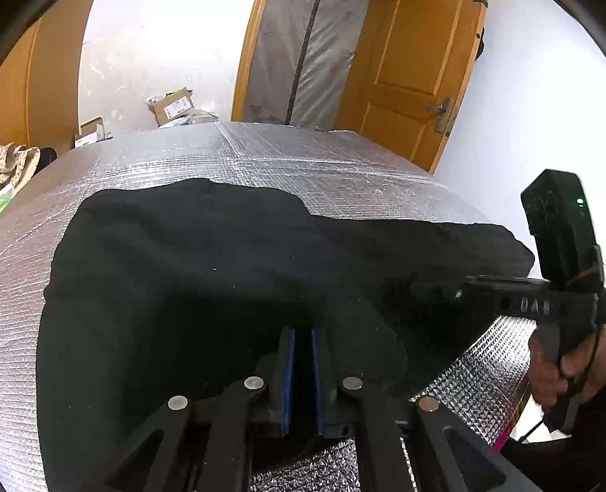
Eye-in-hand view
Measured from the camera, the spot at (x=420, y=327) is 15.7 cm away.
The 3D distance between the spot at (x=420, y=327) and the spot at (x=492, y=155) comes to 104.6 cm.
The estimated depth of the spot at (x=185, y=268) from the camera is 12.2 cm.
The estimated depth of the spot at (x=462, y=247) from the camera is 26.9 cm.
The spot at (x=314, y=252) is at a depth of 15.6 cm.
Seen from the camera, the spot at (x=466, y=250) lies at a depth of 26.7 cm.
